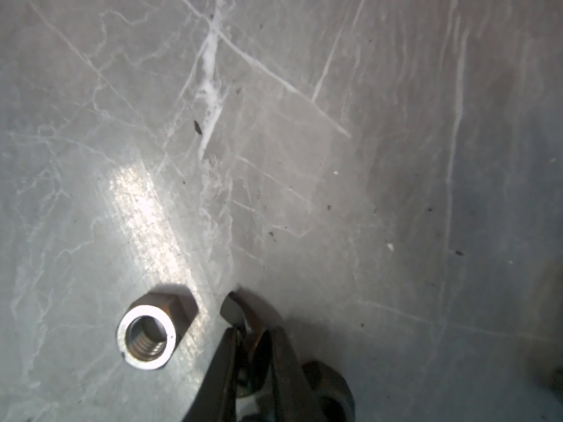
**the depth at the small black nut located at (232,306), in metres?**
~0.10 metres

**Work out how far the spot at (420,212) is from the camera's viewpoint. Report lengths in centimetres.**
~10 centimetres

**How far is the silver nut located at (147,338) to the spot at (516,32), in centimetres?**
~19 centimetres

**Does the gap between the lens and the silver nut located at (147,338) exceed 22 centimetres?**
no

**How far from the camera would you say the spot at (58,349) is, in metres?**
~0.10 metres

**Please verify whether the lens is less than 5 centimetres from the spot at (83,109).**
no

